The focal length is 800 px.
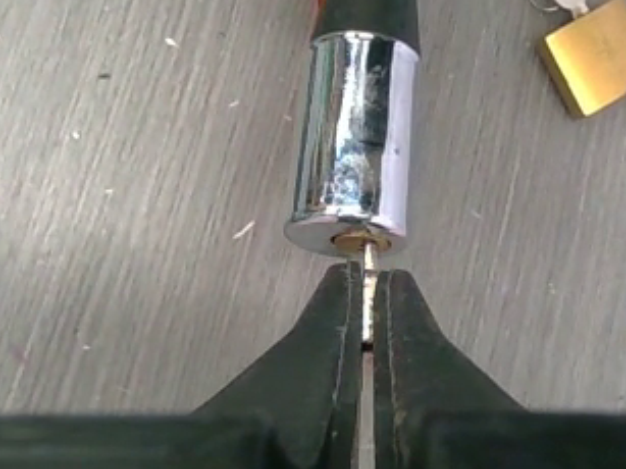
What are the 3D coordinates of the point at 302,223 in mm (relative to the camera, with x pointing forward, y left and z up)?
(147, 2, 2)

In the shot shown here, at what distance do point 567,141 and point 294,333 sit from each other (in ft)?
0.889

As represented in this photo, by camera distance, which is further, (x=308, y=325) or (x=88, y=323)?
(x=88, y=323)

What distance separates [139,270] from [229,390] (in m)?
0.216

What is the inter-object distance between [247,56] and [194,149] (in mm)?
43

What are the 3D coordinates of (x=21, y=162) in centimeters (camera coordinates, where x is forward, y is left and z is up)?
(29.2, 10.3, 2.6)

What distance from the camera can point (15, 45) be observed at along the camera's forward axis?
29.2 cm

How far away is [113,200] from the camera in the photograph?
300mm

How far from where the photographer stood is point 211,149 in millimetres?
309

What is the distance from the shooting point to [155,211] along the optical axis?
0.996 ft

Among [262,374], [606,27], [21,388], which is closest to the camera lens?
[262,374]

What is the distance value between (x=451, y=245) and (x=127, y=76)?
14.5cm

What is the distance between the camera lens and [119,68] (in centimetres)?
30.1

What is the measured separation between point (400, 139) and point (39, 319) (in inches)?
7.35

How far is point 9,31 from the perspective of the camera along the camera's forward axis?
0.956 ft

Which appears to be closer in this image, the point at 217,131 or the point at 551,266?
the point at 217,131

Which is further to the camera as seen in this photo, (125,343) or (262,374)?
(125,343)

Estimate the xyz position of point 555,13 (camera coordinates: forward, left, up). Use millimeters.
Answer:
(348, -109, 100)

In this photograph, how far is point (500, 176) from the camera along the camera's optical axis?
34.0 cm

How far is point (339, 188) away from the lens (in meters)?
0.145

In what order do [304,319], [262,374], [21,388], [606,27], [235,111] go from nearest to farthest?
1. [262,374]
2. [304,319]
3. [21,388]
4. [235,111]
5. [606,27]

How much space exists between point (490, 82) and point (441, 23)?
0.109ft

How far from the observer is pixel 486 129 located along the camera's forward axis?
0.338 m
